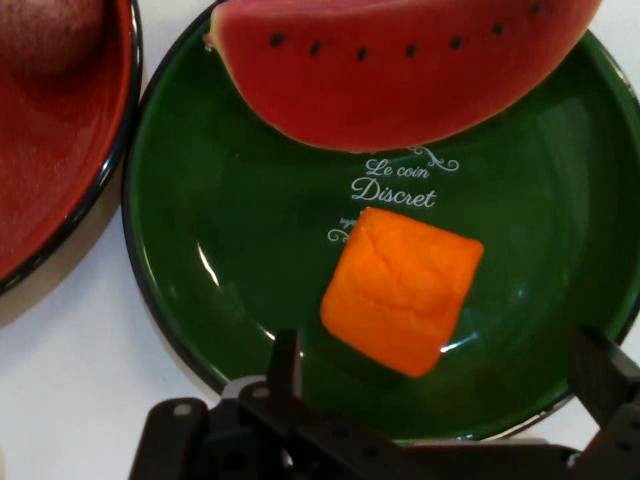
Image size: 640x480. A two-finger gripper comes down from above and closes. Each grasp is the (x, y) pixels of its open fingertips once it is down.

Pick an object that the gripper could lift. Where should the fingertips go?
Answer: [[313, 259], [473, 329]]

